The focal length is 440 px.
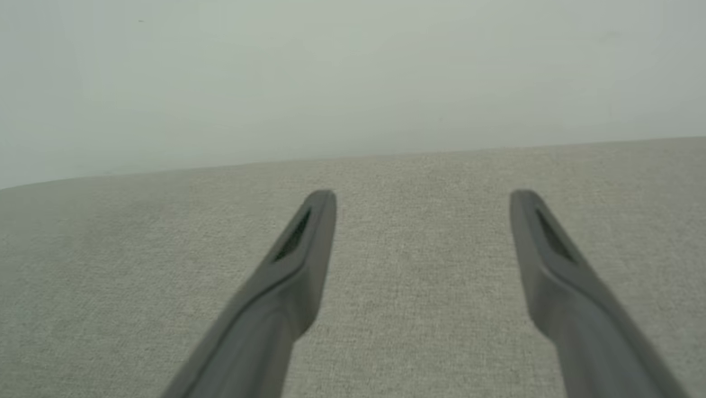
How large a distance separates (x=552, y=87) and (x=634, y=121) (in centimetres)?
12.7

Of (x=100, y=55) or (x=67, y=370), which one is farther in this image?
(x=100, y=55)

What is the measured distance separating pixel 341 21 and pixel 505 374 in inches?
19.71

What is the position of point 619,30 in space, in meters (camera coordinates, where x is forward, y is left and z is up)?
(0.502, -0.335, 0.214)

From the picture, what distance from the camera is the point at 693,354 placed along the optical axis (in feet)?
0.705

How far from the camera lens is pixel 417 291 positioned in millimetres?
295

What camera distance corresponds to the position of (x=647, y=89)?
0.530 m

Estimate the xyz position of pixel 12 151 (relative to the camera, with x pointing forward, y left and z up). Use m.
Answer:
(0.898, 0.638, 0.090)

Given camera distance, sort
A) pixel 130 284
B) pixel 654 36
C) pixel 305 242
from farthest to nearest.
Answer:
pixel 654 36 > pixel 130 284 > pixel 305 242

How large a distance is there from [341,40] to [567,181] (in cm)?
37.5

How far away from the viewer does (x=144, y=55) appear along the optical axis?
0.701m

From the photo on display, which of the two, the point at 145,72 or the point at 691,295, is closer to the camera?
the point at 691,295

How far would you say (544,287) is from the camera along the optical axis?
3.08 inches

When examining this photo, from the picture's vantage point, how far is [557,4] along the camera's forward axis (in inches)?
19.95

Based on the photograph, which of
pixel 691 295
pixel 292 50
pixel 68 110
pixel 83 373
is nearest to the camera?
pixel 691 295

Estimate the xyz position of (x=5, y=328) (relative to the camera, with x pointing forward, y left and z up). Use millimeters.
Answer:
(367, 263, -98)

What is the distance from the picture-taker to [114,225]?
0.470 metres

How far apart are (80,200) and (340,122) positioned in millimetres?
343

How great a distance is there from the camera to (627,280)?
0.262 metres

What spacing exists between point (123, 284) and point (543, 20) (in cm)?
53.5

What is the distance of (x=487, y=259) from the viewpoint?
30.3cm

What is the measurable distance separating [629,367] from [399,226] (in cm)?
29.9

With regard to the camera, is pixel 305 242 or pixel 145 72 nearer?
pixel 305 242
